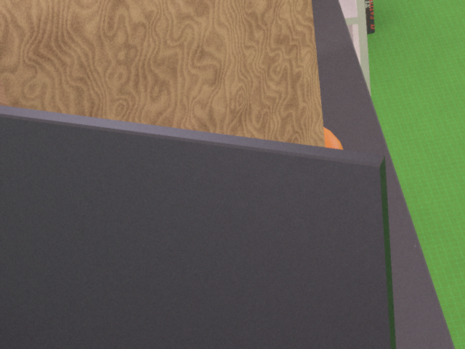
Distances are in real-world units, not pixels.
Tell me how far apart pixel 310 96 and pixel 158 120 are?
19.9 centimetres

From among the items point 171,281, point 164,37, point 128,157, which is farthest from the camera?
point 164,37

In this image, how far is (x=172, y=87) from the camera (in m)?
0.84

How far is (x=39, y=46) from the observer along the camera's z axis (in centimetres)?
71.7

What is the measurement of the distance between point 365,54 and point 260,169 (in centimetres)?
163.4

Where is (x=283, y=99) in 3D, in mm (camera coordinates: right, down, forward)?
(40, -58, 963)

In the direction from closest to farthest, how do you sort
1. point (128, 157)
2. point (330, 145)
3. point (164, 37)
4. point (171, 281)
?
point (128, 157), point (171, 281), point (164, 37), point (330, 145)

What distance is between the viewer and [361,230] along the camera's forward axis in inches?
20.43

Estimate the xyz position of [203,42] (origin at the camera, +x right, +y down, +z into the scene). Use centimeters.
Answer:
(-2.0, -9.1, 85.1)

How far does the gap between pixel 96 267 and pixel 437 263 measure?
1817 mm

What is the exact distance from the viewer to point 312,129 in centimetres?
101.5

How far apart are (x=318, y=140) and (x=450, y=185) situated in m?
1.55

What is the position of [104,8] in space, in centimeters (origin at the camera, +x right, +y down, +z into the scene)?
(-7.8, -10.1, 75.5)

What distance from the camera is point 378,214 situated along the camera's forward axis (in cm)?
50.9

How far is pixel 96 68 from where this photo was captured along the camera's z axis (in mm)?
765

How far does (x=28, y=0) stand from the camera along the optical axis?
2.293 feet

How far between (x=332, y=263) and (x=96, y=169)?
0.373 feet

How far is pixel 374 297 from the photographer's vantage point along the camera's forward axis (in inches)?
21.27

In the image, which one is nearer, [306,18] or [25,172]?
[25,172]

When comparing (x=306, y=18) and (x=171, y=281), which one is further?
(x=306, y=18)

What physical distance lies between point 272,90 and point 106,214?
393 mm

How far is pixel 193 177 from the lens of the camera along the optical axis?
1.757ft

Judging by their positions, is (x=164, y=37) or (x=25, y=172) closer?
(x=25, y=172)
